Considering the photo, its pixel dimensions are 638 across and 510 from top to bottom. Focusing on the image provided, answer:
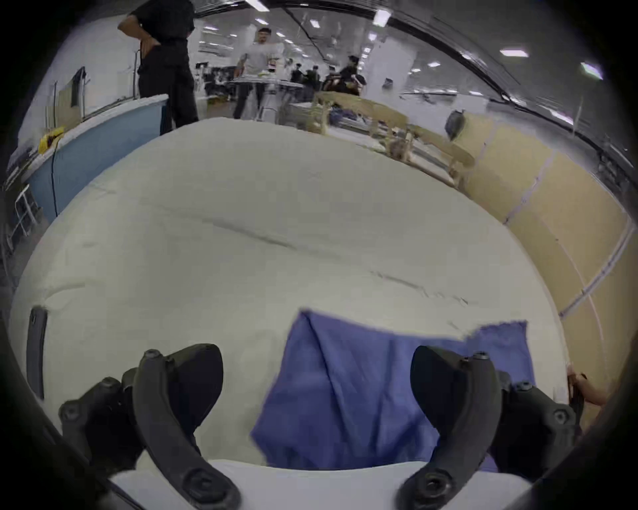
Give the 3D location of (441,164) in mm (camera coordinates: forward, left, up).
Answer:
(1470, -1211, 909)

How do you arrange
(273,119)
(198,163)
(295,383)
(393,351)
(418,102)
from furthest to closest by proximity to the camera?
(418,102) → (273,119) → (198,163) → (393,351) → (295,383)

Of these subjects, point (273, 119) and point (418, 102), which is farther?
point (418, 102)

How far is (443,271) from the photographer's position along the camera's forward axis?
0.972ft

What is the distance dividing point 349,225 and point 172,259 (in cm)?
26.4

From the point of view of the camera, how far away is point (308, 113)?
1435 mm

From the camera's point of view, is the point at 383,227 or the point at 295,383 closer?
the point at 295,383

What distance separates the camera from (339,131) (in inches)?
41.32

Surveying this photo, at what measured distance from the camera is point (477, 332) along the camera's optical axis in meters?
0.22

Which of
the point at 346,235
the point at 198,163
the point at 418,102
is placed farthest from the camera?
the point at 418,102

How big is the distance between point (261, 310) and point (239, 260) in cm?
7.0

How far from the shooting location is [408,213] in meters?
0.40

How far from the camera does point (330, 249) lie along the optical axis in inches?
10.27

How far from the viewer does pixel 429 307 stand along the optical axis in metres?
0.23

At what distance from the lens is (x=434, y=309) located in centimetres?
23.2

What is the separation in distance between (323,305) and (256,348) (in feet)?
0.28

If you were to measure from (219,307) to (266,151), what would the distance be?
441mm

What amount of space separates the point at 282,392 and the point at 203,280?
141mm

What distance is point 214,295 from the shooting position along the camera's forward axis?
0.575 feet

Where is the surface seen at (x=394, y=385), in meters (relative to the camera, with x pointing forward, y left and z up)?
(0.153, -0.077, -0.132)

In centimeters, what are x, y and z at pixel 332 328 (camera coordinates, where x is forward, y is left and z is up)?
(18.2, -1.4, -7.4)

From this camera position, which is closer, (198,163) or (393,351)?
(393,351)

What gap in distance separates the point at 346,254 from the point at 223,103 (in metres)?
5.70
